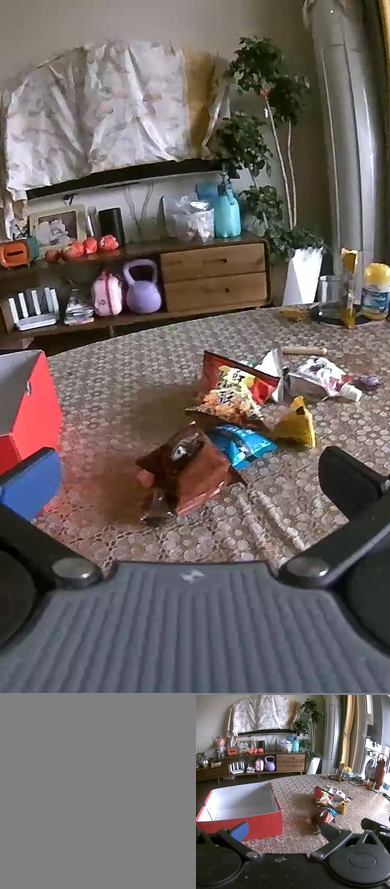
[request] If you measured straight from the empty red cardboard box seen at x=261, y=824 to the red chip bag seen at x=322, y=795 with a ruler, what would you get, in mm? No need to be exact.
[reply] 306 millimetres
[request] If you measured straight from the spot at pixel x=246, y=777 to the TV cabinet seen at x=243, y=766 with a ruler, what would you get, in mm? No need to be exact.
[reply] 233 millimetres
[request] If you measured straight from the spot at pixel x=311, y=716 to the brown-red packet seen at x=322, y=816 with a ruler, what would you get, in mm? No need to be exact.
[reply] 1890 millimetres
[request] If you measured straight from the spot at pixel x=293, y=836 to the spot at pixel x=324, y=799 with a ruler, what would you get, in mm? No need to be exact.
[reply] 223 millimetres
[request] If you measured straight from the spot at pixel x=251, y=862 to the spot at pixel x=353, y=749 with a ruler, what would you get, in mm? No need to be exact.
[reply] 2089 millimetres
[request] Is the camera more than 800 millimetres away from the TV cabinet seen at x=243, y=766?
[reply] yep
